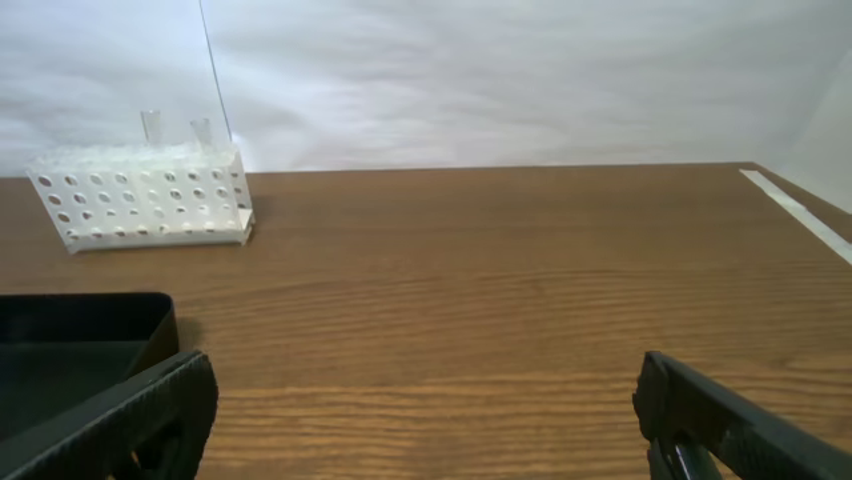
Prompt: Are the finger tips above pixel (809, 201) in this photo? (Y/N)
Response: N

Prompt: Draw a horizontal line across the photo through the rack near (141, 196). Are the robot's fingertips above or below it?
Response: below

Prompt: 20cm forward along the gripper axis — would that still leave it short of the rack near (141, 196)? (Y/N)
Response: Y

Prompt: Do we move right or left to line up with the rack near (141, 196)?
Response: left

